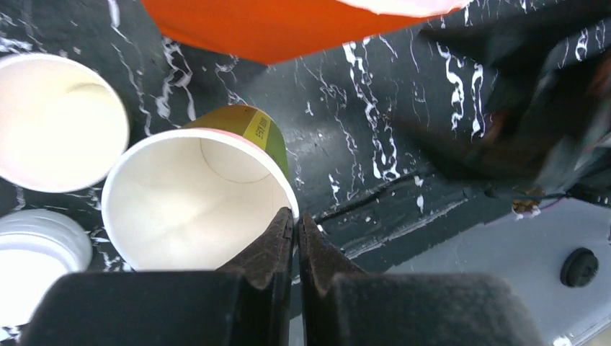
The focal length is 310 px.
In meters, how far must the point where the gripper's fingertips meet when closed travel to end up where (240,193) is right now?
0.052

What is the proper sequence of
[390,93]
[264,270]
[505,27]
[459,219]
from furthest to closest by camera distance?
[459,219], [390,93], [505,27], [264,270]

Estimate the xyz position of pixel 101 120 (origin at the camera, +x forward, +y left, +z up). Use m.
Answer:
(0.301, 0.194, 0.054)

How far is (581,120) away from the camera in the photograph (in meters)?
0.173

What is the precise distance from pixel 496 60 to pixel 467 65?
0.221m

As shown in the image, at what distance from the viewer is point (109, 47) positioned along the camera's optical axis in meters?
0.291

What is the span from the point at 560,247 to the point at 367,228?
45.7 centimetres

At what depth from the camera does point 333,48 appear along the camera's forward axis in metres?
0.362

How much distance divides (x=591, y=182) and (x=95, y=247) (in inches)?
17.31

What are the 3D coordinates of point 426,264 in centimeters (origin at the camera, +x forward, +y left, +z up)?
(49.6, -20.2, -14.1)

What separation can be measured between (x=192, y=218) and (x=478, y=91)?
17.57 inches

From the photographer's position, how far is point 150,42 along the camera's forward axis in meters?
0.301

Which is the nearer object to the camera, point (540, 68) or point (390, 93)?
point (540, 68)

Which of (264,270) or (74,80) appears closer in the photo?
(264,270)

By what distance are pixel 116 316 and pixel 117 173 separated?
0.363 ft

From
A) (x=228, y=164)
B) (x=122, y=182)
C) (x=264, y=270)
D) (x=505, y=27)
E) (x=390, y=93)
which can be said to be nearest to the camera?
(x=264, y=270)

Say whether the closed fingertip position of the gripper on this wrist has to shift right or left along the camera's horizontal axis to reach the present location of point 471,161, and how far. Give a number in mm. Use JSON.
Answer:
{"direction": "right", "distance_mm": 115}

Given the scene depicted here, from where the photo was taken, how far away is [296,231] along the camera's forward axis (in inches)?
5.21

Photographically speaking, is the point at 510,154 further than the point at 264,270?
Yes

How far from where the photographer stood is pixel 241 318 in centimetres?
4.0

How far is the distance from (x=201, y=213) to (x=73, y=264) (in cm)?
19.7

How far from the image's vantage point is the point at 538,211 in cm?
55.9

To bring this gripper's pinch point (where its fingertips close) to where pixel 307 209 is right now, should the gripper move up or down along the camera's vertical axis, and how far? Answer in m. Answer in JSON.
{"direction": "down", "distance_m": 0.025}

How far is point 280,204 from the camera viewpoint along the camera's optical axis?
0.174 metres

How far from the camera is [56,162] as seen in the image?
0.956 feet

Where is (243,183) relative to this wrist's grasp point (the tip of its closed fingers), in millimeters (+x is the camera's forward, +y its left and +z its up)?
(42, 32, 13)

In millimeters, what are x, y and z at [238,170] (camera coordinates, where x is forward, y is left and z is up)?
(188, 37, 3)
